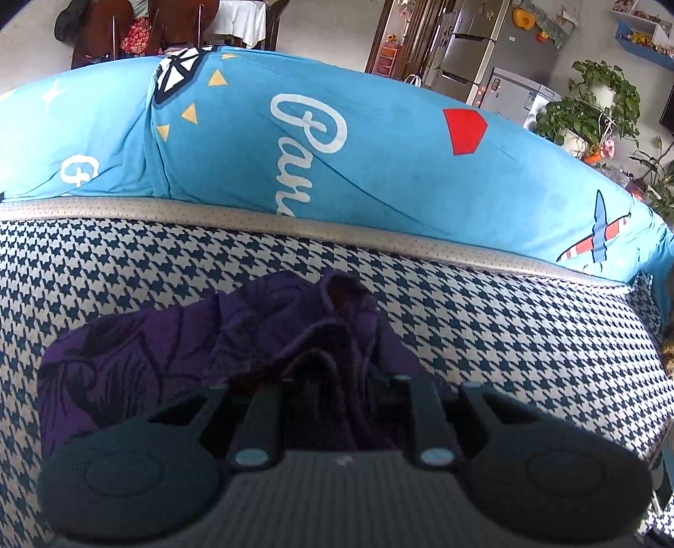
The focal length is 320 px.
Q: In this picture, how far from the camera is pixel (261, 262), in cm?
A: About 28.0 cm.
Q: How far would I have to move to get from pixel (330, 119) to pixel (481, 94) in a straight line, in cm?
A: About 199.5 cm.
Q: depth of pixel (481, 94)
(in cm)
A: About 164.0 cm.
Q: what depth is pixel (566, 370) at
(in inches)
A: About 10.8 in.
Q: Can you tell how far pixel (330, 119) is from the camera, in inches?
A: About 11.2 in.
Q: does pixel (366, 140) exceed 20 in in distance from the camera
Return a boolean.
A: False
